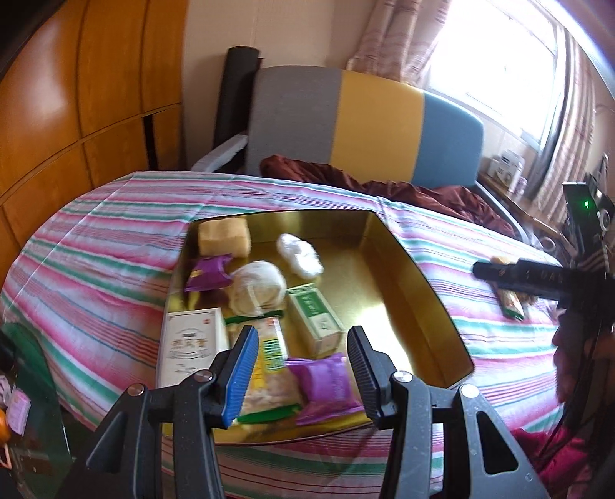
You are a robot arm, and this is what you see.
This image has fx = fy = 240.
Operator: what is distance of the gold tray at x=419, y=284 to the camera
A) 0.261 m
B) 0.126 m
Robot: A)
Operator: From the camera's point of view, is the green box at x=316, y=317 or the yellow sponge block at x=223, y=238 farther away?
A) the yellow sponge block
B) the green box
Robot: A)
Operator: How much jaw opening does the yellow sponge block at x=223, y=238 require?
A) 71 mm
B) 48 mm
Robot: B)
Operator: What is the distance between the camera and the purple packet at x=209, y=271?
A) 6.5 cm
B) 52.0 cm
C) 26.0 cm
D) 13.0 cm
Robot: C)
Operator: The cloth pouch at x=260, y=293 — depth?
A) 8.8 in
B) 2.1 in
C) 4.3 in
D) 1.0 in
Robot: A)
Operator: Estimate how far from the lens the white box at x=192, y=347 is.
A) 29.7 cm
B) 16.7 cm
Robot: B)
